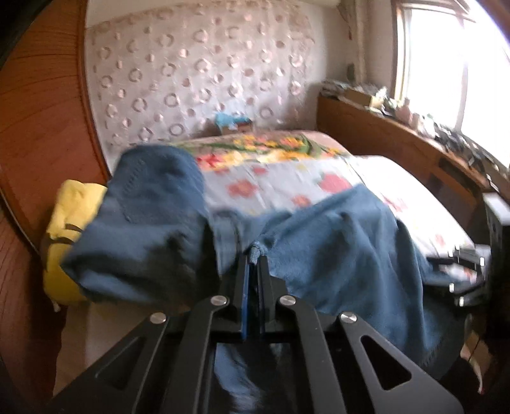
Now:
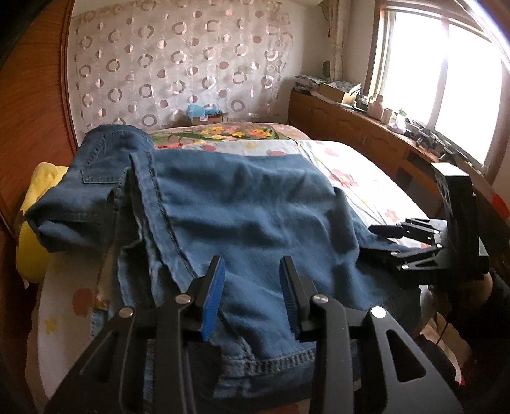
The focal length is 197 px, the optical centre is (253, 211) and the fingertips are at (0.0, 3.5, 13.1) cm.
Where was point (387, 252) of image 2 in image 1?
[446, 287]
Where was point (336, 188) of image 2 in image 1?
[398, 221]
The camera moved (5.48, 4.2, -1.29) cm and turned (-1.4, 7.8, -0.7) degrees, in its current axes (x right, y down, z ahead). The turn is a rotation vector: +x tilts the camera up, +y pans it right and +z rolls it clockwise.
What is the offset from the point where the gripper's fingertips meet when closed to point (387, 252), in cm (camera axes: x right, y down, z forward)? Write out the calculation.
In image 1: (446, 287)
Lens distortion: too large to triangulate
Estimated depth ≈ 17.2 cm
Right of the camera ≈ 14.4 cm
Down from the camera ≈ 4.4 cm
From the fingertips = (right, down, depth) − fingertips = (14.4, 4.4, 17.2) − (0.0, 3.5, 13.1) = (14.4, 0.9, 4.1) cm
Between the fingers? no
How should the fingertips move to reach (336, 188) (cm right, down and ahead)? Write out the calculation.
In image 1: (398, 221)
Lens distortion: too large to triangulate
Estimated depth ≈ 26.4 cm
Right of the camera ≈ 12.0 cm
Down from the camera ≈ -3.3 cm
From the fingertips = (right, down, depth) − fingertips = (12.0, -3.3, 26.4) − (0.0, 3.5, 13.1) = (12.0, -6.8, 13.3) cm
Between the fingers? no
